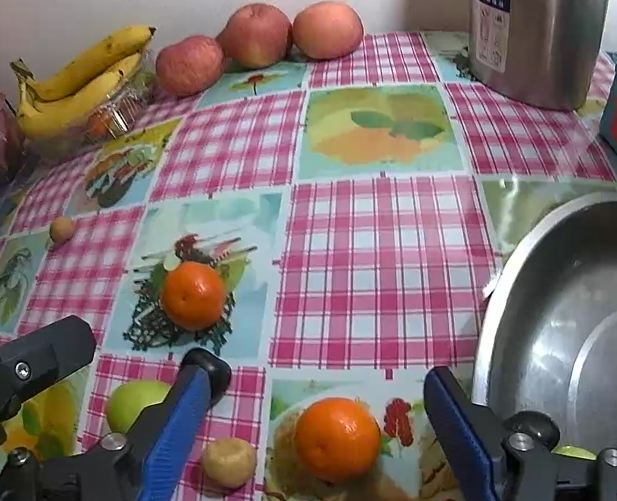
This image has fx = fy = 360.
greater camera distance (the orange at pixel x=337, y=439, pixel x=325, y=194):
Pixel x=325, y=194.
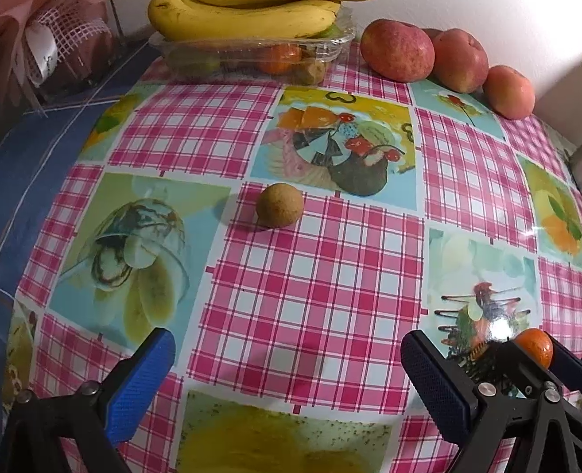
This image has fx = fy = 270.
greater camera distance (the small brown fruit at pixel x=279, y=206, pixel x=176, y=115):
Pixel x=176, y=115.
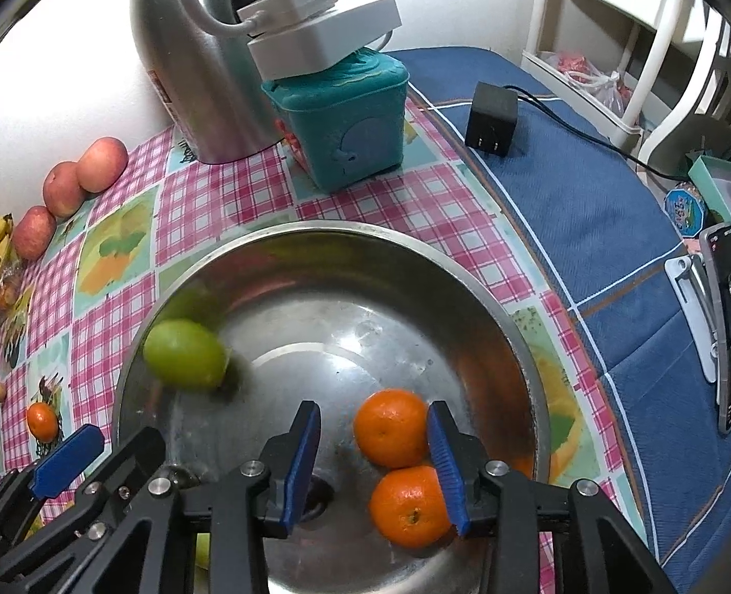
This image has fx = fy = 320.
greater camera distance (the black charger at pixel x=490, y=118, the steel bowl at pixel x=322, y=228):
The black charger.
